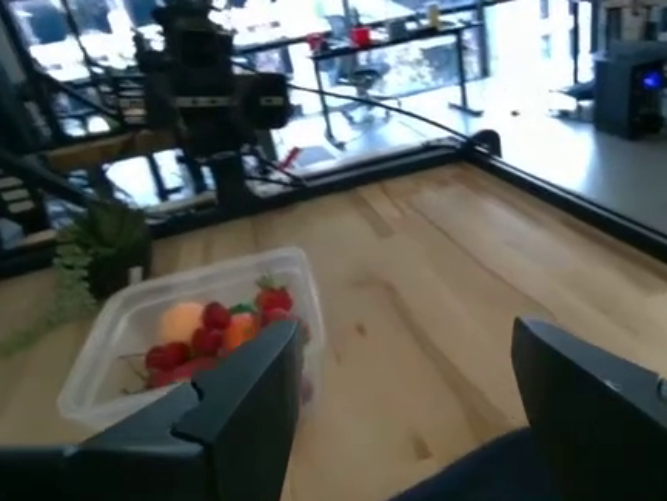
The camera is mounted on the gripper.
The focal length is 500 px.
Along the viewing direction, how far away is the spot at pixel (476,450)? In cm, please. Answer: 29.1 centimetres
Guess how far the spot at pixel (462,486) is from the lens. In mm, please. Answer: 270 millimetres
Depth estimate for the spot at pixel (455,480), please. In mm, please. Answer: 274 millimetres
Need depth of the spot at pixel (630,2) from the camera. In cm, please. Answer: 314.9 centimetres
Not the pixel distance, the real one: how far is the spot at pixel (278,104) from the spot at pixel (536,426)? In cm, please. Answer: 52.7 centimetres
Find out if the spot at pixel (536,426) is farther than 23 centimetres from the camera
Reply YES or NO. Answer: NO
